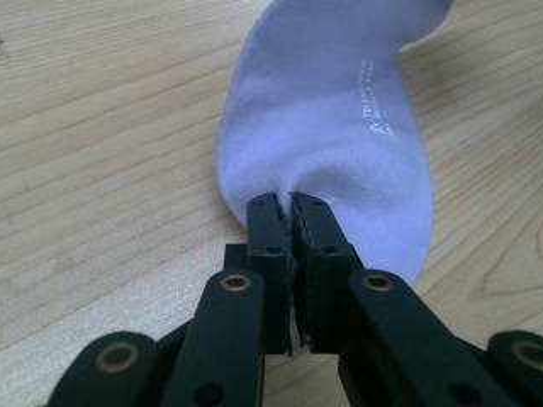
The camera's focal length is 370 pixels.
- Compute the depth of the point at (486, 304) in camera coordinates.
- 0.123 m.
- Checking: how far is the point at (251, 126) from my camera right now?
- 0.114 m.
- Where along the depth axis is the sock seen at (326, 128), counting from the camera?
- 0.120 m.
- Is the point at (311, 170) farther from the camera than the point at (397, 117), or is it the other way around?
- The point at (397, 117).
- How much extra depth does the point at (224, 92) have over the point at (207, 297)?
- 0.080 m.
